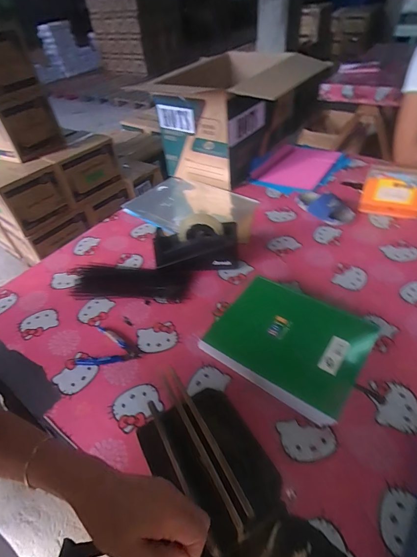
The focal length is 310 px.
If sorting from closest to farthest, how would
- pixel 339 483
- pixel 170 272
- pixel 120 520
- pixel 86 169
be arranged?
1. pixel 120 520
2. pixel 339 483
3. pixel 170 272
4. pixel 86 169

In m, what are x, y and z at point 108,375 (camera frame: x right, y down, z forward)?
(-0.190, 0.183, 0.589)

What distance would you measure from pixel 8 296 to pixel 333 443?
2.541 ft

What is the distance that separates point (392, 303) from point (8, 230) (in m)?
2.172

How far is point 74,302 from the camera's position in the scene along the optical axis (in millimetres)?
737

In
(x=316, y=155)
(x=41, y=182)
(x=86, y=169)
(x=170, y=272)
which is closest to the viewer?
(x=170, y=272)

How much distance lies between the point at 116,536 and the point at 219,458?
0.438 feet

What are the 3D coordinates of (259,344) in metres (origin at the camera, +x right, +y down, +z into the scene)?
(0.092, 0.119, 0.564)

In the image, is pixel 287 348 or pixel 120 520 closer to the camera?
pixel 120 520

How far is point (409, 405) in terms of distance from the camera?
1.654 ft

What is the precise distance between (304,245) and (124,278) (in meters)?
0.482

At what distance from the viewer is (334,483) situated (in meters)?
0.439

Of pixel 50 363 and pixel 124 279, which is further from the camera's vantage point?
pixel 124 279

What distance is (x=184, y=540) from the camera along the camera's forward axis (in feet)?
0.943

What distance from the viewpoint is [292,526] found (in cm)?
40.5

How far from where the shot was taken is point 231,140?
974 mm

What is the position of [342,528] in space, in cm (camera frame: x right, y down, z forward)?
(17.3, 32.2, 40.3)

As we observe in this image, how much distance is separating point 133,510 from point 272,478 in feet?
0.767

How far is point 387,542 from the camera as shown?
39.1 centimetres

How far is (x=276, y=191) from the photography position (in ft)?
3.468

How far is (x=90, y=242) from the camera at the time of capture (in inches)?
36.47

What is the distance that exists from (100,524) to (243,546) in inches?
8.58

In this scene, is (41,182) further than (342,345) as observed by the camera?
Yes
